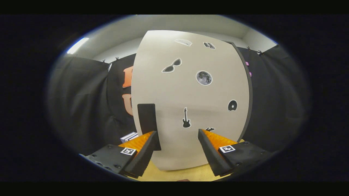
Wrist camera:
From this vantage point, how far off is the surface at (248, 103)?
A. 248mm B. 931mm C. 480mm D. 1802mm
A
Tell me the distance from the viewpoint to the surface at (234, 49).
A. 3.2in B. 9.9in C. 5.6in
B
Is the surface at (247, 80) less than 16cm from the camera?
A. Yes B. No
B
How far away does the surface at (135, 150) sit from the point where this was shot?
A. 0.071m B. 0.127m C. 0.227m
A
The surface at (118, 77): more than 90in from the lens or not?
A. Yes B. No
B
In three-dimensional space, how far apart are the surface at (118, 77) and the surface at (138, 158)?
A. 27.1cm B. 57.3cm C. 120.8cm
C
